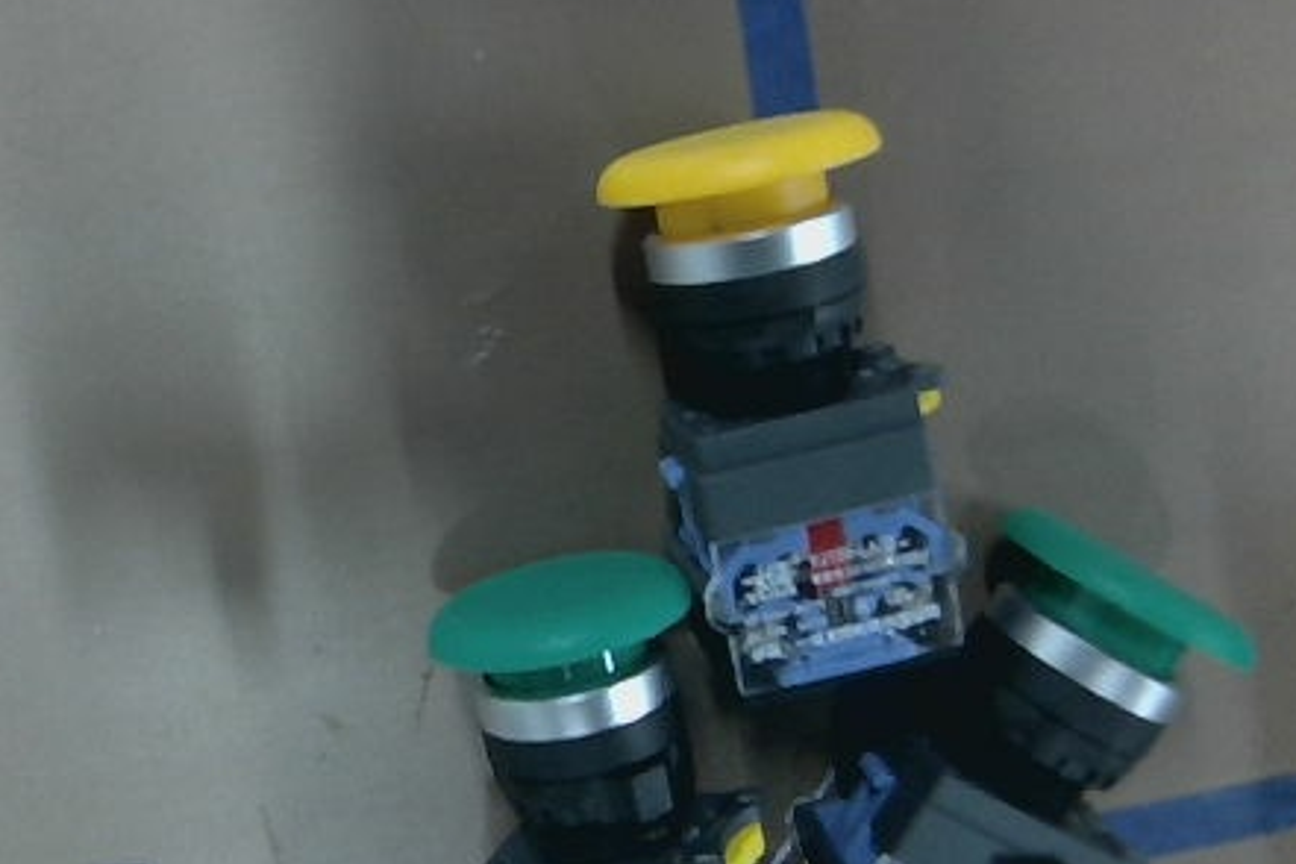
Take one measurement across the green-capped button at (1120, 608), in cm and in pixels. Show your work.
Real span ≈ 1.3 cm
Edge pixels: (1099, 644), (1144, 568)
Span in the image = √((1144 - 1099)² + (644 - 568)²) = 88 px
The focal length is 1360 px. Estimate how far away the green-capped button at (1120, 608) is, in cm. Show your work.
Depth = focal length × real span / span in the image = 1360 × 1.3 / 88 = 20.1 cm
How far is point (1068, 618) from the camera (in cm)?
19.4
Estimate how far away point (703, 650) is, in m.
0.201
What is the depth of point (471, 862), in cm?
22.4
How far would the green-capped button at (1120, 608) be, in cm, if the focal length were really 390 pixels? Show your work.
Depth = focal length × real span / span in the image = 390 × 1.3 / 88 = 5.8 cm
